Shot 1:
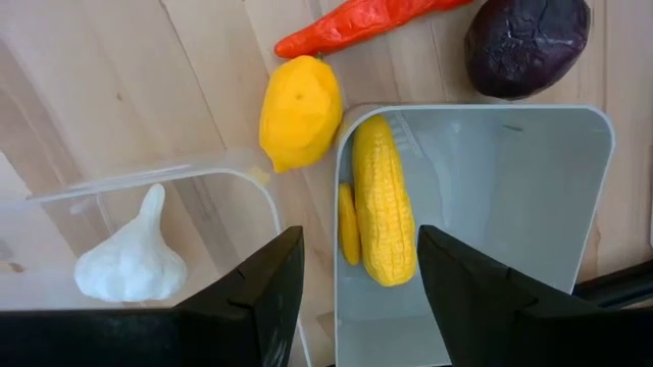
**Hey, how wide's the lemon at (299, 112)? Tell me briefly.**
Looks like 46 mm.

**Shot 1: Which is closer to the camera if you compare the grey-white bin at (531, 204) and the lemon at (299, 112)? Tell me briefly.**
Looks like the lemon.

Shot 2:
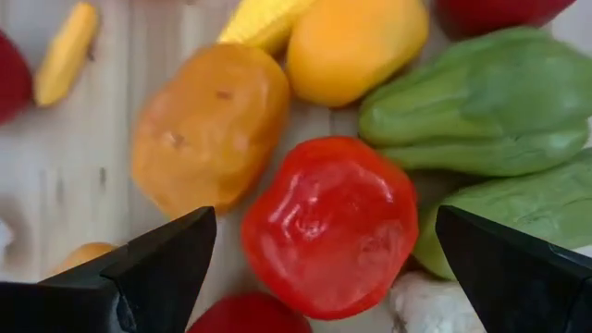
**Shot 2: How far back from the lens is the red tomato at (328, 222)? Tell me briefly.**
116 mm, roughly.

